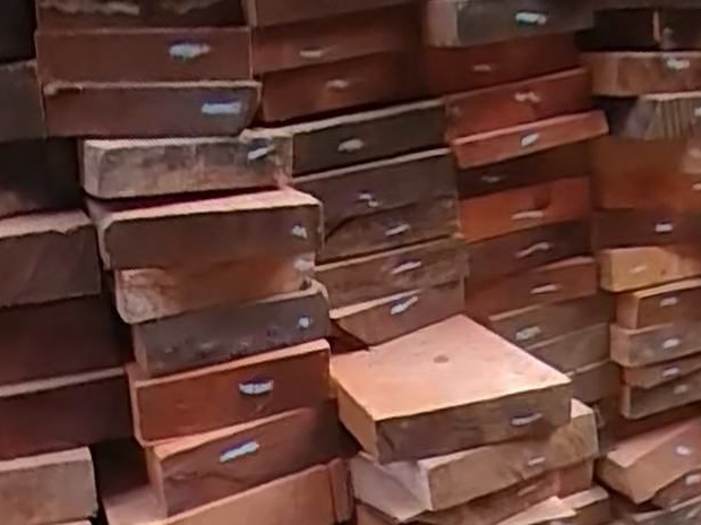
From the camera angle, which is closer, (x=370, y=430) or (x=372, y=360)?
(x=370, y=430)

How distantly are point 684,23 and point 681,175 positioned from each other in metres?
0.124

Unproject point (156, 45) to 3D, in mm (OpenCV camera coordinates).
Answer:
(-114, -127, 515)

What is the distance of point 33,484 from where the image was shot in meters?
0.510

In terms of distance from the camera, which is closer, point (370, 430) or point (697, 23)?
point (370, 430)

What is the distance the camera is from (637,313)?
0.697 meters

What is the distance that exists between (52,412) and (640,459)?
0.479 meters

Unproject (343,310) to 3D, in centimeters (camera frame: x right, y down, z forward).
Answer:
(-0.5, 3.2, 58.3)

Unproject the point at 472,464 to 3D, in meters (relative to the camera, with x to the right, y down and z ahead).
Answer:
(0.072, 0.120, 0.516)

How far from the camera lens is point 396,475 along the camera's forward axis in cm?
54.8

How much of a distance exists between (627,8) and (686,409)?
0.358 metres

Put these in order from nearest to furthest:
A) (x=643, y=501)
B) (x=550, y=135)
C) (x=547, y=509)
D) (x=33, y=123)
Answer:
(x=33, y=123), (x=547, y=509), (x=550, y=135), (x=643, y=501)

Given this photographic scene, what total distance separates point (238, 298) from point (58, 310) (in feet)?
0.336

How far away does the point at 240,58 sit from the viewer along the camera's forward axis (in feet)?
1.726

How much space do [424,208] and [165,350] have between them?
0.674 ft

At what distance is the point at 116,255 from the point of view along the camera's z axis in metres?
0.480

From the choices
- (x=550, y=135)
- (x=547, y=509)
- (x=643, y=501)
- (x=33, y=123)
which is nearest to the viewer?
(x=33, y=123)

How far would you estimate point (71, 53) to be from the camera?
50.0cm

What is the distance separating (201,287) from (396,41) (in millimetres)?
202

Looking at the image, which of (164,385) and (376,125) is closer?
(164,385)

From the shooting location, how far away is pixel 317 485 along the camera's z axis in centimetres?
56.4

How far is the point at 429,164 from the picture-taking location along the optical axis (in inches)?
23.65

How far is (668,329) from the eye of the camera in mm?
704
